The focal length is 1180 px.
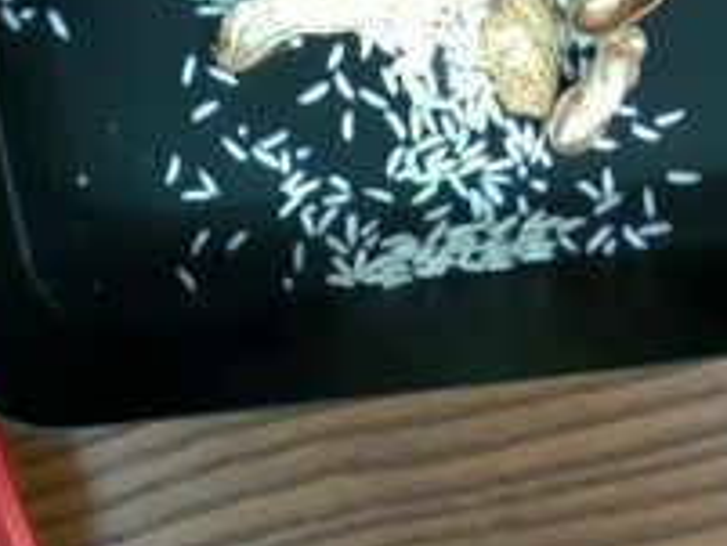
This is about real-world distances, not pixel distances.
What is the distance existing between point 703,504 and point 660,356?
2.33 inches

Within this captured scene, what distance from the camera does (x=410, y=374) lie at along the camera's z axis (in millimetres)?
238

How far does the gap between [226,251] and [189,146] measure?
0.024 m

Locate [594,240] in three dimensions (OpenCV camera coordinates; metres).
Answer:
(0.047, -0.007, 0.252)

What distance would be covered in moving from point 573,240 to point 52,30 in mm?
117

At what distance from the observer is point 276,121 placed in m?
0.244

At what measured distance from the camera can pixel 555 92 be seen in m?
0.240

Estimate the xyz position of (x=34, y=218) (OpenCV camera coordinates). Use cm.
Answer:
(-7.2, -1.2, 25.0)

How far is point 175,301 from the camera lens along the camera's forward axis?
256 millimetres

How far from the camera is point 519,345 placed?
241 millimetres

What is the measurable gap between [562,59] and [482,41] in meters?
0.016

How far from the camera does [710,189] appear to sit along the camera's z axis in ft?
0.815

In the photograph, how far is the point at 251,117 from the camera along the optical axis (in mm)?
243

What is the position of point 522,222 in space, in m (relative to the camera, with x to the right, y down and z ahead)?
(0.032, -0.011, 0.250)

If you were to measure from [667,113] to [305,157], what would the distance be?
0.073m

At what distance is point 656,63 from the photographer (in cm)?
24.0

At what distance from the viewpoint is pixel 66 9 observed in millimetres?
237

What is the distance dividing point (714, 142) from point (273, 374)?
0.100 m
